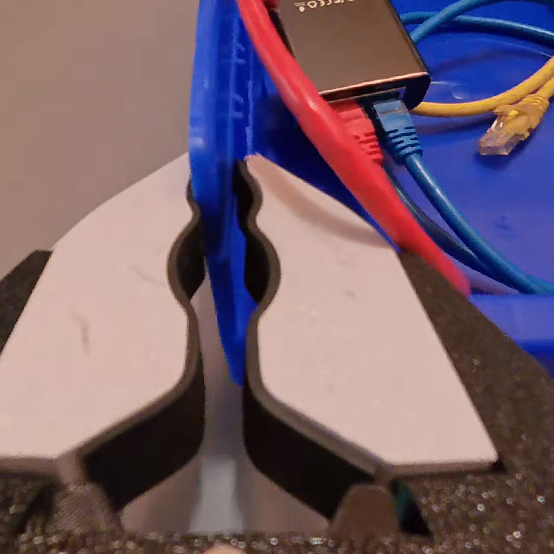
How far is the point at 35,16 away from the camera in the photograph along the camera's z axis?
290 mm

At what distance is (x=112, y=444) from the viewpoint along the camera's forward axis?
0.066 m

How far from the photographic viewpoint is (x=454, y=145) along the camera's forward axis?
0.234 meters

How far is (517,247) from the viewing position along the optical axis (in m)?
0.210

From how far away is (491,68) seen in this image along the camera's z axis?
261 mm

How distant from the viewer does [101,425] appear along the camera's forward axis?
0.068 m

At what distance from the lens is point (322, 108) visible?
98mm

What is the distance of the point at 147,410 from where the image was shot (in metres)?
0.069

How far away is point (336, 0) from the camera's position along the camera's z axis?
21.2 centimetres
